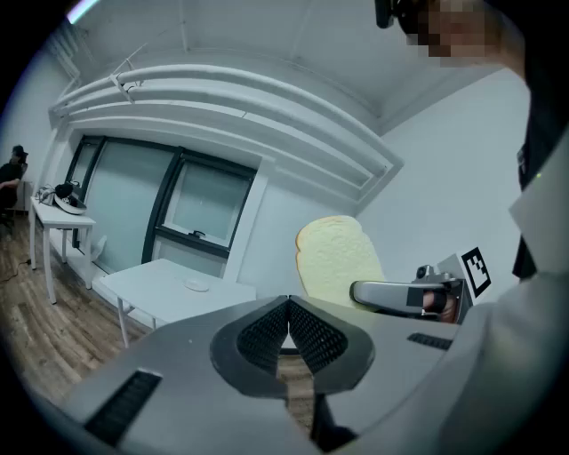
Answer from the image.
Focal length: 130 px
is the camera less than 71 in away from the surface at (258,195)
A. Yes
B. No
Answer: A
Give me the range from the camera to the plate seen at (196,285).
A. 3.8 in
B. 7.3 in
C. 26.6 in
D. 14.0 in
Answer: C
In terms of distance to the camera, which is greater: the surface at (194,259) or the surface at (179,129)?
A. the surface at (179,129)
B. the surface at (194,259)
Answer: B
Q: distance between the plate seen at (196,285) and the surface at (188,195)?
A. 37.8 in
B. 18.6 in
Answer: A
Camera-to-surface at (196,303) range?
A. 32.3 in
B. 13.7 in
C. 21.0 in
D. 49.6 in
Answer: C
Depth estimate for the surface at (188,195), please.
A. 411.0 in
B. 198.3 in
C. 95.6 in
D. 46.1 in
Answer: D
